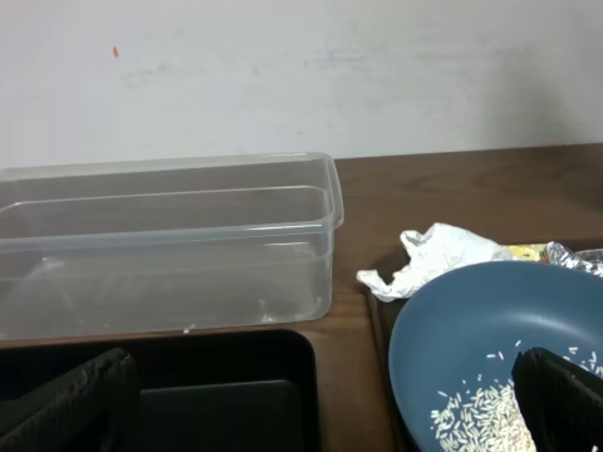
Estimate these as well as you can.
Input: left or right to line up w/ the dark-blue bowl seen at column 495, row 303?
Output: right
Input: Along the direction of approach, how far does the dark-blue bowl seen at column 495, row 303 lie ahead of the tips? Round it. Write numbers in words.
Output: eighteen centimetres
